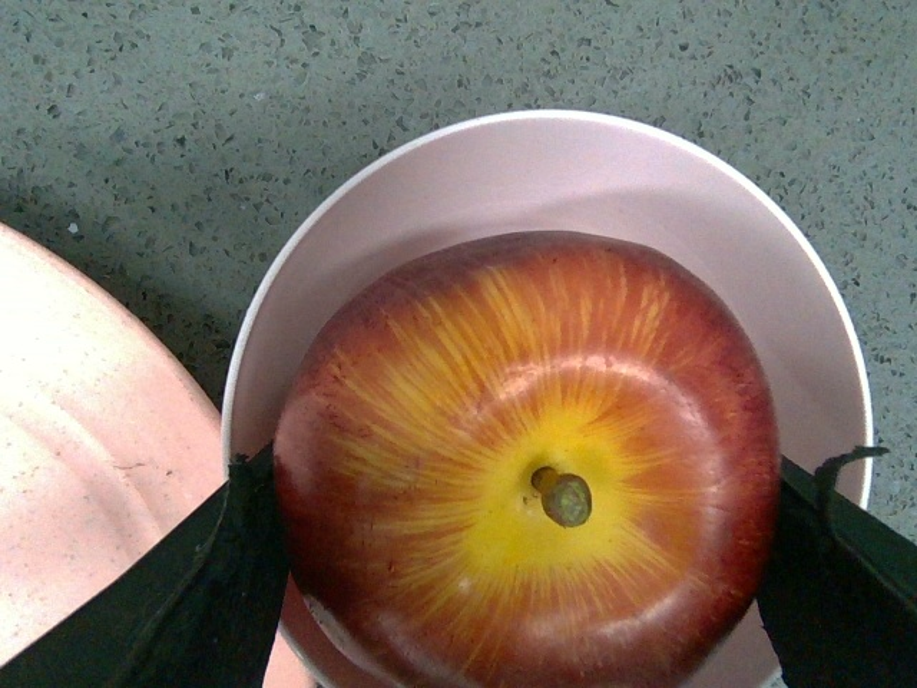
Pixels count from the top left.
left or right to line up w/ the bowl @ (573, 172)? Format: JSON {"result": "right"}
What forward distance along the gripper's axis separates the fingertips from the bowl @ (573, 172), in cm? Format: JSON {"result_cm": 3.6}
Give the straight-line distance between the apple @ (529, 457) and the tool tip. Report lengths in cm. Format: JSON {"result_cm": 3.1}
